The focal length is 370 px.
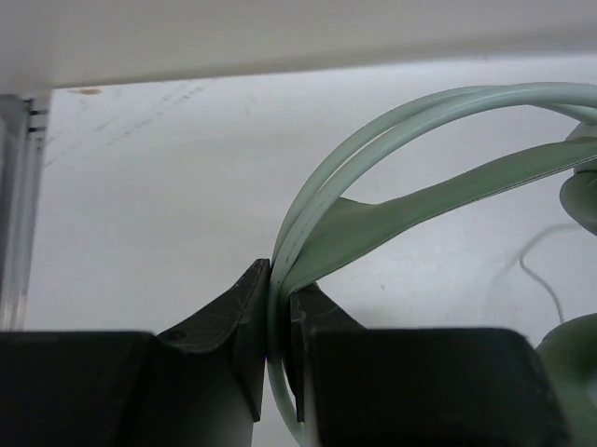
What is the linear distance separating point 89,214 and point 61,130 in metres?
0.142

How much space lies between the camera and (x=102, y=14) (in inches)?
17.19

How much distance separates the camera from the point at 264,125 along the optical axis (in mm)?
527

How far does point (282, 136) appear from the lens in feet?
1.713

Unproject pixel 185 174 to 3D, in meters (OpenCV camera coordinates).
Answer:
(-0.160, -0.075, 0.505)

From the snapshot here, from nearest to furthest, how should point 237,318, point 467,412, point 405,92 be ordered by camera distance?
point 467,412 < point 237,318 < point 405,92

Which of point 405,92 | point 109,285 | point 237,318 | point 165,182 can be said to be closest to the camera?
point 237,318

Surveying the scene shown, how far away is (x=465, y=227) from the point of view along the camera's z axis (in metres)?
0.486

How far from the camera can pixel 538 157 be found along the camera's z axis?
118 millimetres

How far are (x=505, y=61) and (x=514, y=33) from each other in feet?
0.131

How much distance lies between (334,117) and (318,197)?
43.9cm

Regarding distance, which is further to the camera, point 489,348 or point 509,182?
point 509,182

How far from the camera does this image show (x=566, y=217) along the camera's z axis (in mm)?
491

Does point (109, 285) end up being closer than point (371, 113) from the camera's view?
Yes

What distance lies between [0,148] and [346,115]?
0.533m

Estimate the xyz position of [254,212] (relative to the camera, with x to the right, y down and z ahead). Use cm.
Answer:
(-6.3, -2.1, 48.9)

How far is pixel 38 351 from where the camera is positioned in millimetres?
37

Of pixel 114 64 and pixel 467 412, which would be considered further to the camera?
pixel 114 64

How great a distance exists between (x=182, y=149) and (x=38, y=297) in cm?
26.5

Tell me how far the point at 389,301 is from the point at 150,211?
335 mm

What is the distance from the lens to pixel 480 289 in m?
0.463

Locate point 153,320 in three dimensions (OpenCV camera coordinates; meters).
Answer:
(-0.183, 0.114, 0.449)

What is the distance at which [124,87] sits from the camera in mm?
543
